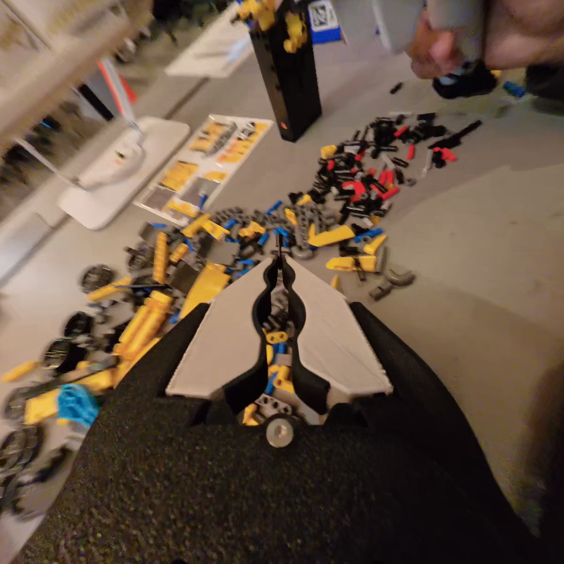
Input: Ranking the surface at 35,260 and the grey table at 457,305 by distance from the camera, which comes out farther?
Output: the surface at 35,260
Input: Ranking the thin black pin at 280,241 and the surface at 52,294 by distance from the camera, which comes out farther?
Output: the surface at 52,294
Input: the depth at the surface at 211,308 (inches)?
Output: 3.7in
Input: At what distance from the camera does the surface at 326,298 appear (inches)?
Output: 3.9in
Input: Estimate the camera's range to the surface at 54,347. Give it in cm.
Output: 23.6cm
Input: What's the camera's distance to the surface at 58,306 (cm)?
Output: 29.5cm
